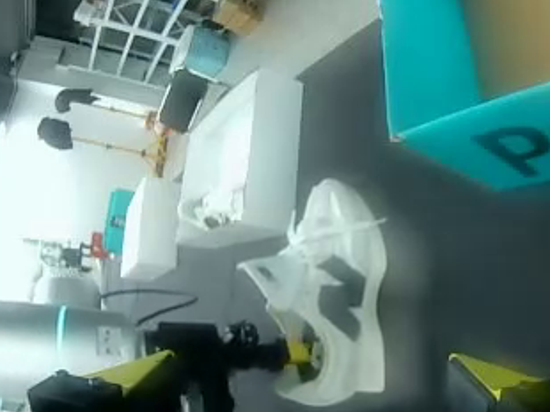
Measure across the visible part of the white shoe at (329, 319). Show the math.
Real size ≈ 23.0 cm
Edge pixels: (303, 217), (350, 397)
Size in the image = √((350 − 303)² + (397 − 217)²) = 186 px
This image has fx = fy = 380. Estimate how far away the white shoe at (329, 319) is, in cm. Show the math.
Distance = focal length × real size / size in the image = 380 × 23.0 / 186 = 47.0 cm
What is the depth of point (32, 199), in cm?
351.5
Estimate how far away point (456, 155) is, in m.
0.267
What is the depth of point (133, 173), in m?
4.251
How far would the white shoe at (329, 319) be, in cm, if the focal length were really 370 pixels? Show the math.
Distance = focal length × real size / size in the image = 370 × 23.0 / 186 = 45.8 cm
